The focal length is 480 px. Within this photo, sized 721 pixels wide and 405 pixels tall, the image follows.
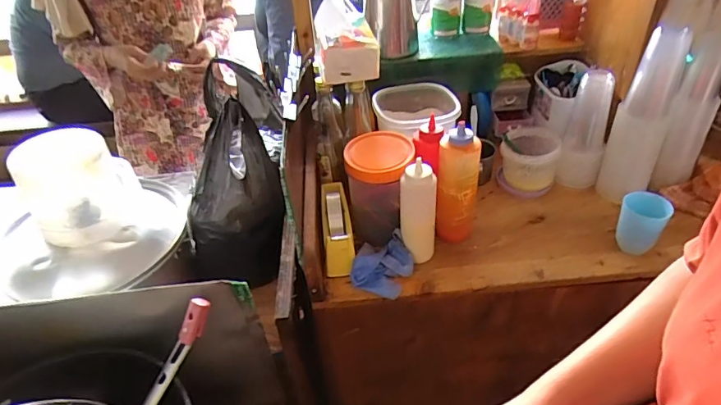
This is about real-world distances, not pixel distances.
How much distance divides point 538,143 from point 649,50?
26.9 cm

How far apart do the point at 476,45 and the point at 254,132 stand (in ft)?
1.93

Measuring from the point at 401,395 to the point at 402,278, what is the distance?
319 mm

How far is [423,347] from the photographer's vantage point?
3.012 ft

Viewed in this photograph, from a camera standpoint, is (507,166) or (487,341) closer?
(487,341)

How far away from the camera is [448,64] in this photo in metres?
1.07

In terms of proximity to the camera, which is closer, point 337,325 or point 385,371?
point 337,325

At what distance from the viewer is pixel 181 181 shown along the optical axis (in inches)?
51.55

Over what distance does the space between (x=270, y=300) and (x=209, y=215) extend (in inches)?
8.58

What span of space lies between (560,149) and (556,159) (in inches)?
0.88

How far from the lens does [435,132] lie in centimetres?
86.4

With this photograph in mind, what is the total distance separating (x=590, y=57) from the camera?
108.1 centimetres

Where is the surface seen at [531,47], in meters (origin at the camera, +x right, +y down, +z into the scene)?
(0.386, -0.351, 1.072)

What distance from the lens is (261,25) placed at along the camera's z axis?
238.4 cm

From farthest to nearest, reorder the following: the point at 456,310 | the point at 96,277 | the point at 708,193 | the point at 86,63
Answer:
1. the point at 86,63
2. the point at 708,193
3. the point at 456,310
4. the point at 96,277

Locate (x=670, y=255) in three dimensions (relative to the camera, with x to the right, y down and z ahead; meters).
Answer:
(0.557, 0.095, 0.856)

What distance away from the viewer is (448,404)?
1028mm

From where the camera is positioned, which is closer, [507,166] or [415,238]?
[415,238]

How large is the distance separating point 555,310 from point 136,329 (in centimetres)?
69.7

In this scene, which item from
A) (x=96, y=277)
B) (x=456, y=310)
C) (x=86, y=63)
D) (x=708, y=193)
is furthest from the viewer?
(x=86, y=63)

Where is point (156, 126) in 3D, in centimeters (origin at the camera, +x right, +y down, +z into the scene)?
(-58.3, -21.7, 136.0)

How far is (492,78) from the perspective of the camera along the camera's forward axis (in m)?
1.09

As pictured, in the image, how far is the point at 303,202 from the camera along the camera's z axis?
1.00 m
